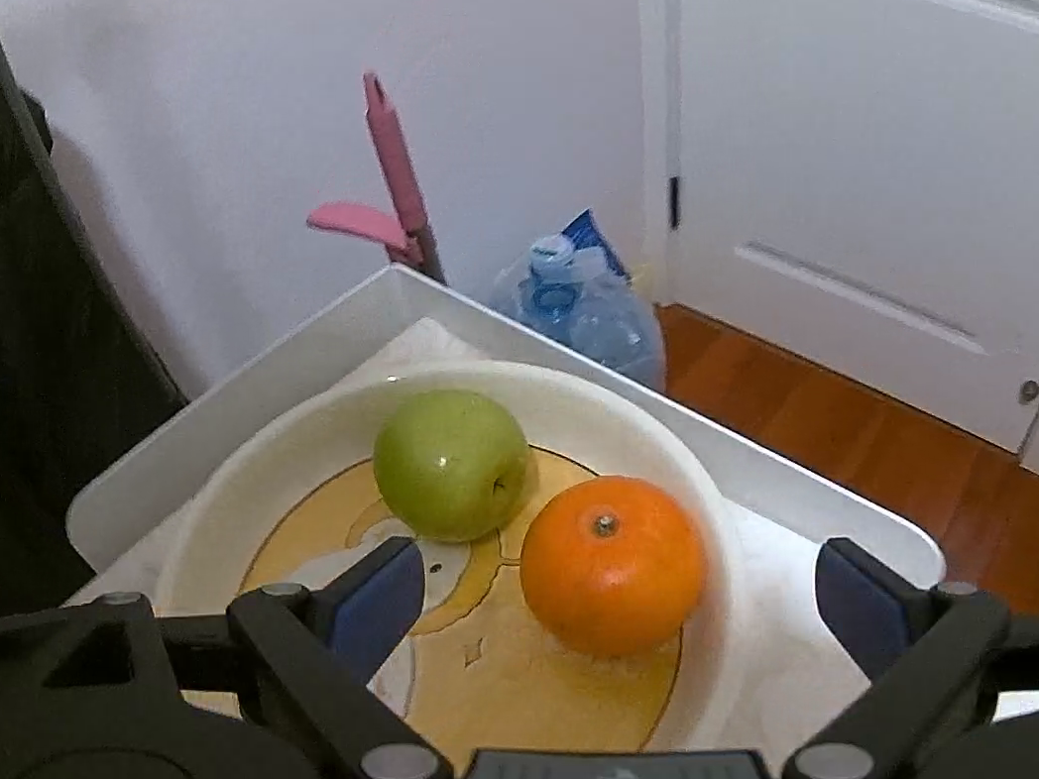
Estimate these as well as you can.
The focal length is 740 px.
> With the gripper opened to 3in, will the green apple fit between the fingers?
yes
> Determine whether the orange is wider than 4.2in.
no
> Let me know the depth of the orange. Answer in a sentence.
I'd estimate 8.4in.
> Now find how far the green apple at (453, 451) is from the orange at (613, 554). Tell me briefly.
Around 2.5in, point to point.
